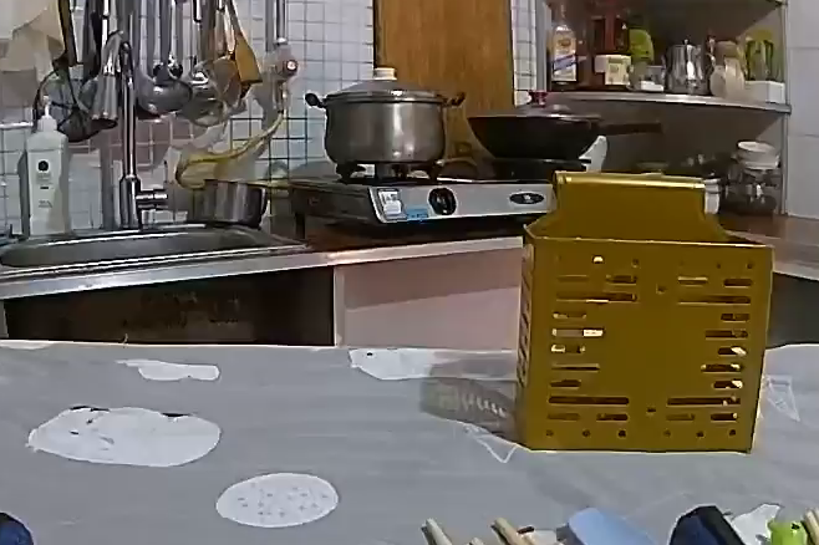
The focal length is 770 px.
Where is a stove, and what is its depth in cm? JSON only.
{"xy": [385, 199], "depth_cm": 134.6}
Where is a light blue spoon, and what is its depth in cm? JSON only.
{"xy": [613, 543], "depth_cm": 33.0}
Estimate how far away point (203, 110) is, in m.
1.619
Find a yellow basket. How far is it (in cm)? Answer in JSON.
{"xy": [641, 301], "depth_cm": 43.0}
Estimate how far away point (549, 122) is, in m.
1.619
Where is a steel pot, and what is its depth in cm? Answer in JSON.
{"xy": [379, 121], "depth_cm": 147.1}
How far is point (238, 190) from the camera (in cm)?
161.3
